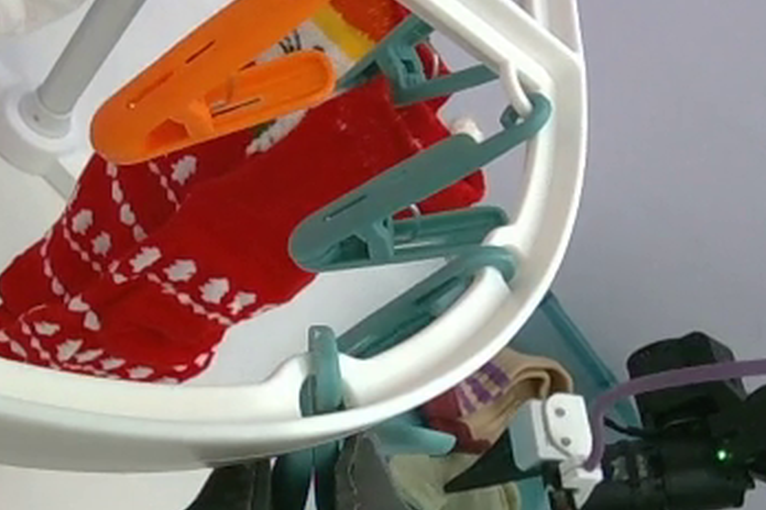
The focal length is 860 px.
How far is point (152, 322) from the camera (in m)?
0.347
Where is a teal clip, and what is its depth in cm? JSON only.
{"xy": [403, 242], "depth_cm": 20.4}
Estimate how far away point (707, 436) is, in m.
0.567
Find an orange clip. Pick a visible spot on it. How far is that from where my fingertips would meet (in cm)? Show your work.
Where the fingertips would meet: pixel (304, 455), depth ≈ 14.9 cm
Orange clip: pixel (208, 89), depth ≈ 19.8 cm
Forward = object depth - fingertip depth = 19.8 - 14.9 = 4.9 cm
Right of the fingertips ≈ -2.2 cm
Down from the fingertips ≈ -7.8 cm
Straight-line distance = sqrt(forward^2 + right^2 + down^2) = sqrt(4.9^2 + (-2.2)^2 + (-7.8)^2) = 9.5 cm
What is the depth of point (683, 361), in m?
0.605
